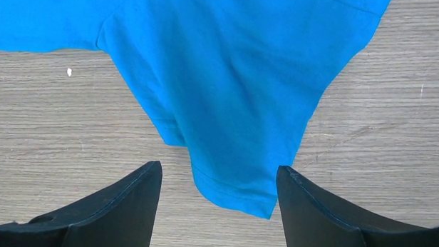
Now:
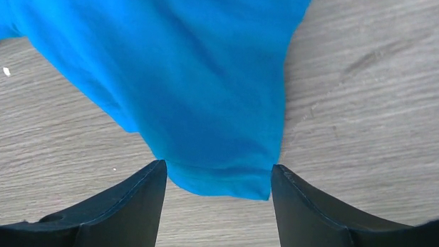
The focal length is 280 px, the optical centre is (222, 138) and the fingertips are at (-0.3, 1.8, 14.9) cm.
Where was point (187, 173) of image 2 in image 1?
[216, 187]
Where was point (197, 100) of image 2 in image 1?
[234, 131]
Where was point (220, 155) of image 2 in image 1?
[242, 178]
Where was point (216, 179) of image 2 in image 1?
[236, 196]
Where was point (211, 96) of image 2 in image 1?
[244, 131]
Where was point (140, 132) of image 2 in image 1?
[184, 147]
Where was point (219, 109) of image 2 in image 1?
[249, 142]
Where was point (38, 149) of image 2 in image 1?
[73, 143]
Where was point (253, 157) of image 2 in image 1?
[265, 183]
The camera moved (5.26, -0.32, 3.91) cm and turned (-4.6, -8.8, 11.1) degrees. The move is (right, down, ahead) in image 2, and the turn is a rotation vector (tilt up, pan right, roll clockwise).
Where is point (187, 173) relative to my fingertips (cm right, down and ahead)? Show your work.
Same point in image 1: (216, 187)
Lens distortion: small
Corrected for the turn = (216, 187) rotated by (4.6, 8.8, -11.1) degrees = (266, 161)
Shift in x = 266 − 187 = 79 px
Pixels from centre = 266 − 222 = 44 px
Depth = (focal length × move right − pixels from centre × move ahead) / shift = (280 × 5.26 − 44 × 3.91) / 79 = (1472.8 − 172.04) / 79 = 1300.76 / 79 = 16.5 cm
Right of the camera = (x − centre x) × depth / focal length = (187 − 222) × 16.5 / 280 = -2.1 cm
Down from the camera = (y − centre y) × depth / focal length = (173 − 138) × 16.5 / 280 = 2.1 cm
Offset = (right, down, depth) − fingertips = (-2.1, 2.1, 16.5) − (-0.3, 1.8, 14.9) = (-1.8, 0.3, 1.6) cm
Between the fingers? maybe
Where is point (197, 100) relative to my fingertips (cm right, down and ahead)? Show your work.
Same point in image 1: (234, 131)
Lens distortion: small
Corrected for the turn = (234, 131) rotated by (4.6, 8.8, -11.1) degrees = (274, 102)
Shift in x = 274 − 197 = 77 px
Pixels from centre = 274 − 222 = 52 px
Depth = (focal length × move right − pixels from centre × move ahead) / shift = (280 × 5.26 − 52 × 3.91) / 77 = (1472.8 − 203.32) / 77 = 1269.48 / 77 = 16.5 cm
Right of the camera = (x − centre x) × depth / focal length = (197 − 222) × 16.5 / 280 = -1.5 cm
Down from the camera = (y − centre y) × depth / focal length = (100 − 138) × 16.5 / 280 = -2.2 cm
Offset = (right, down, depth) − fingertips = (-1.5, -2.2, 16.5) − (-0.3, 1.8, 14.9) = (-1.2, -4.0, 1.6) cm
Between the fingers? no
